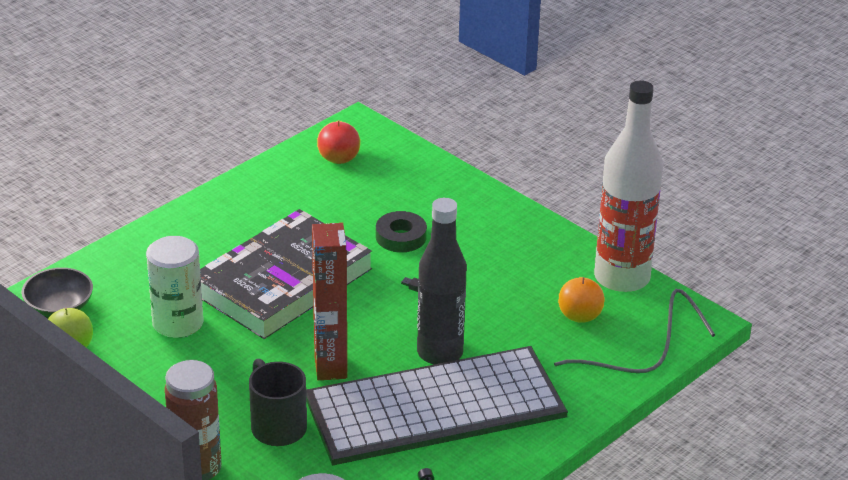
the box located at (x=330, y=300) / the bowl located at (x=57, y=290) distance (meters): 0.42
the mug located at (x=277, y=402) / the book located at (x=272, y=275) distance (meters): 0.30
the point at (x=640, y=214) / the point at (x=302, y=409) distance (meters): 0.52
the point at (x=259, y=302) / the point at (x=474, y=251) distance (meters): 0.33
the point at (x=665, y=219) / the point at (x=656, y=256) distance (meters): 0.12
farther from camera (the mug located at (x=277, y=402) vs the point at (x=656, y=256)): point at (x=656, y=256)
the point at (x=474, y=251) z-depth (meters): 2.64
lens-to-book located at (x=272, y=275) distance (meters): 2.54
